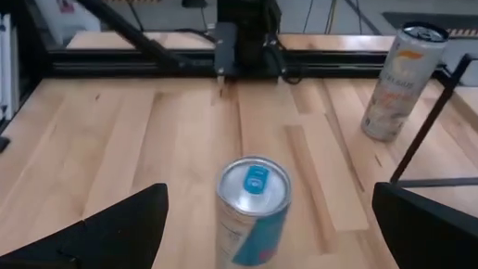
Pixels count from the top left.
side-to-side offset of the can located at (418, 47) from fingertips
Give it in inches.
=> Right by 7.4 inches
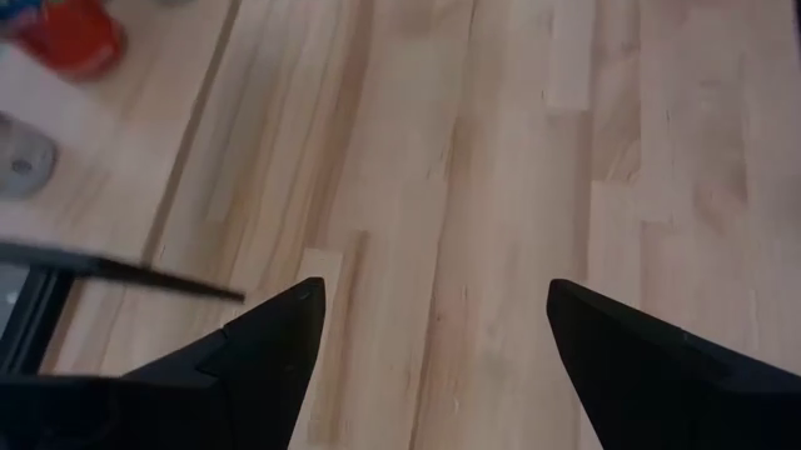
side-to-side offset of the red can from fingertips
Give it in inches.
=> Left by 9.8 inches
